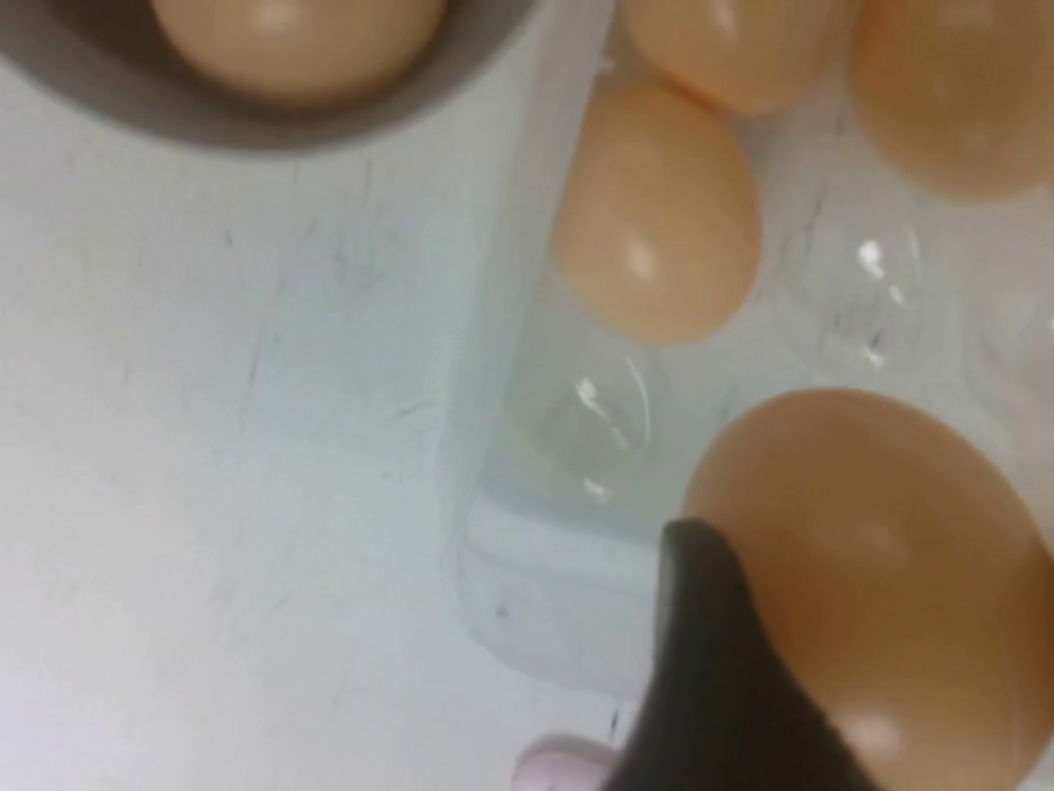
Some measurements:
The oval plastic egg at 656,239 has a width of 43 mm.
